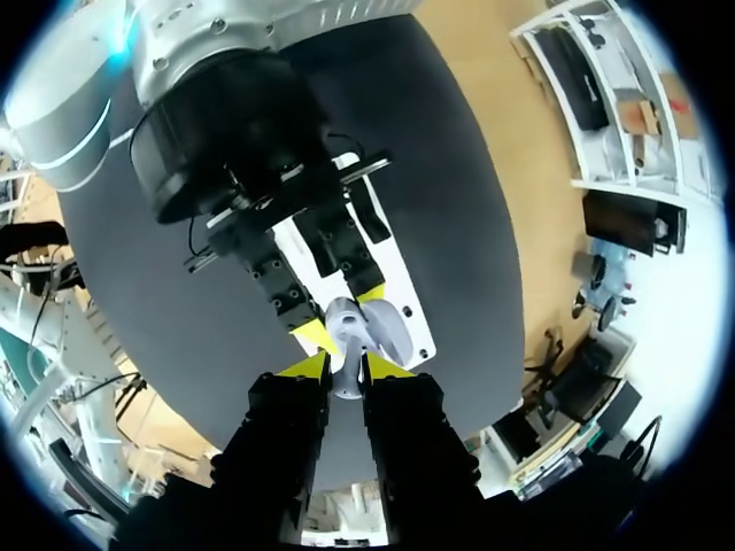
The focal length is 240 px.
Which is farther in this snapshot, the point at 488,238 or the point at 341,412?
the point at 341,412

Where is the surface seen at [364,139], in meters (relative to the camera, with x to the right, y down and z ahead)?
(0.012, -0.142, 0.244)

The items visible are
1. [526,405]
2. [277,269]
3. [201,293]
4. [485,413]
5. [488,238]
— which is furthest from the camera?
[526,405]

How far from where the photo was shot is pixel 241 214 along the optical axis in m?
0.108

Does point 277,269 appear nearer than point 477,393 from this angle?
Yes

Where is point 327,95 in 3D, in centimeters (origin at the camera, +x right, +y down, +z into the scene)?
(-2.9, -19.2, 22.2)

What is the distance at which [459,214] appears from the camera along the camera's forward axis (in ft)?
0.936

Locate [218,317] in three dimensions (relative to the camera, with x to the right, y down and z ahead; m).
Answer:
(-0.174, 0.065, 0.275)

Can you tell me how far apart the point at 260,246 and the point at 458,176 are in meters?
0.256

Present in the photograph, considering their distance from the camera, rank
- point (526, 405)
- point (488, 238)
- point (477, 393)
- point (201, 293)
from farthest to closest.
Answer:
point (526, 405)
point (477, 393)
point (488, 238)
point (201, 293)

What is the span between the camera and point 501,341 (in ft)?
1.198

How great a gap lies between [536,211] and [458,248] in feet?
4.440

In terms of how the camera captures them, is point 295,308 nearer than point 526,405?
Yes

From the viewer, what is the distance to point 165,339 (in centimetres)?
27.1

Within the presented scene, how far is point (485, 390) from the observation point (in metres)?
0.403

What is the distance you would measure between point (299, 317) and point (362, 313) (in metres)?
0.037

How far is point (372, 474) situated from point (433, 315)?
488mm

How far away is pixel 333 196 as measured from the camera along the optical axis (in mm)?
121

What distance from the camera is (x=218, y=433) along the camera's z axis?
0.343 m

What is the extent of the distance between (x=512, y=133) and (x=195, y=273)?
5.046 feet

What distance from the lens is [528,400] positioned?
1.623 m

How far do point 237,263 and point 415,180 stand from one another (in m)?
0.228

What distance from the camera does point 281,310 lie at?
13.7 centimetres
